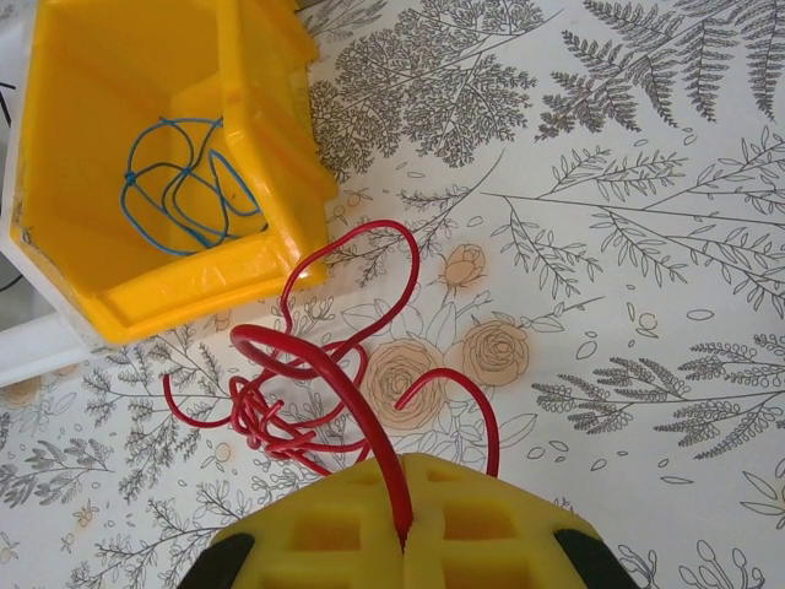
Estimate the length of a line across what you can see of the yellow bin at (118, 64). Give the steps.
Physical size ≈ 13.6 cm
Edges: (17, 171), (328, 171)
Size in pixels = 328 - 17 = 311 px
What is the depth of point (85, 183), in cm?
23.0
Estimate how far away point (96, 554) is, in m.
0.243
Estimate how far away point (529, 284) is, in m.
0.192
